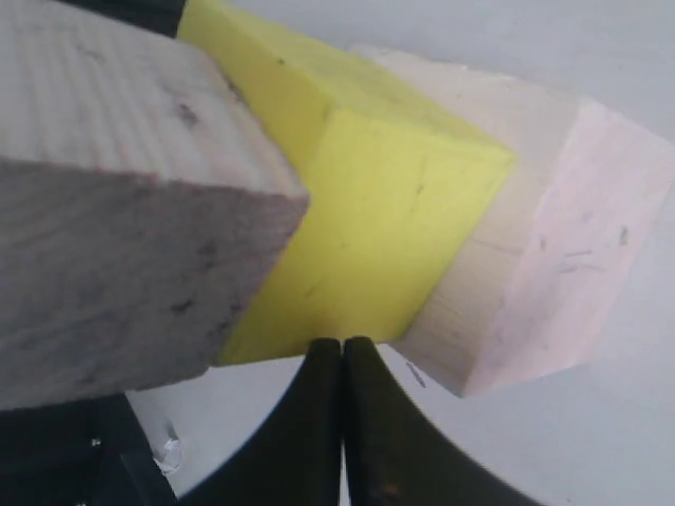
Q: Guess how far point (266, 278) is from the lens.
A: Maybe 9.0 centimetres.
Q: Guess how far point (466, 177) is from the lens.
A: Maybe 11.6 centimetres.
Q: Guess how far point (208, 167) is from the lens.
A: Maybe 7.6 centimetres.
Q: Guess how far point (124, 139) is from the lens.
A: Maybe 7.0 centimetres.
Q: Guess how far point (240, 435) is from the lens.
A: Maybe 34.1 centimetres.
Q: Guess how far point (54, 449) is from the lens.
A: Maybe 42.2 centimetres.
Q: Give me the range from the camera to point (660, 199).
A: It's about 16.9 centimetres away.
